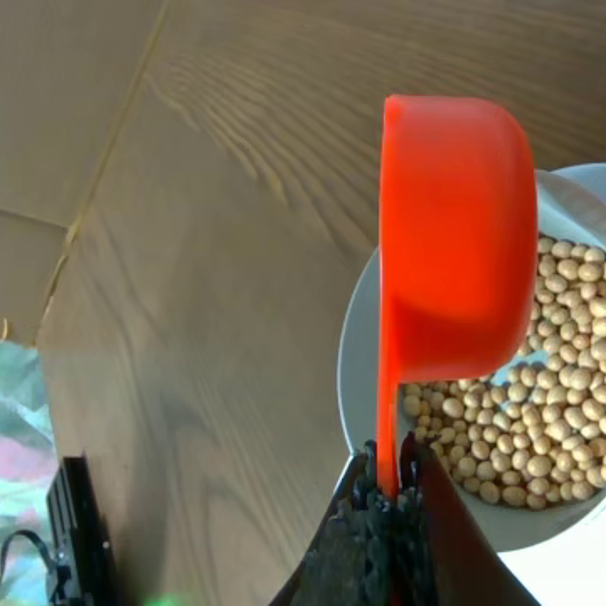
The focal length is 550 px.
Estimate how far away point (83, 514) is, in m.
0.553
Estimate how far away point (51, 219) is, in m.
0.818
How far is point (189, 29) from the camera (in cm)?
67.9
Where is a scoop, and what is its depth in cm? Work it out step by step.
Location: (458, 233)
Edges: (381, 295), (531, 298)
Span in pixels = √((531 − 381)² + (298 − 295)²) = 150 px
True span ≈ 2.8 cm
Depth = focal length × true span / span in pixels = 550 × 2.8 / 150 = 10.3 cm
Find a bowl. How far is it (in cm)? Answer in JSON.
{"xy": [517, 529], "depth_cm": 16.6}
